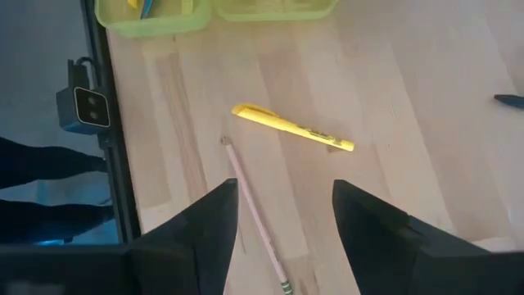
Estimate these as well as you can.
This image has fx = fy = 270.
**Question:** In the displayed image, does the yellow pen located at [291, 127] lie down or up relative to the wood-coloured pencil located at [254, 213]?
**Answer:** up

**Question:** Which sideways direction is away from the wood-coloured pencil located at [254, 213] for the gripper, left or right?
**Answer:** right

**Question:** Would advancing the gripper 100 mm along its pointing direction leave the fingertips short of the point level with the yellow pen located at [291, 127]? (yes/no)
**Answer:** Yes

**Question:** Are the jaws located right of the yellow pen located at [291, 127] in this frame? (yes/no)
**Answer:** No

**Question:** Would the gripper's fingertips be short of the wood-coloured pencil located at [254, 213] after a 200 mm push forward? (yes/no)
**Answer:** No

